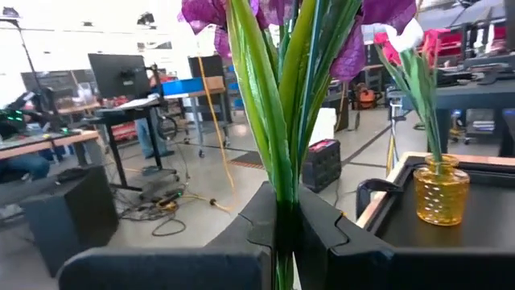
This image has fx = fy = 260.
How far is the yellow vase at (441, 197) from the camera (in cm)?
40.9
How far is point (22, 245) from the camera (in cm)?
208.9
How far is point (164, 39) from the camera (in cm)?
524.7
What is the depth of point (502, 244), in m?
0.352
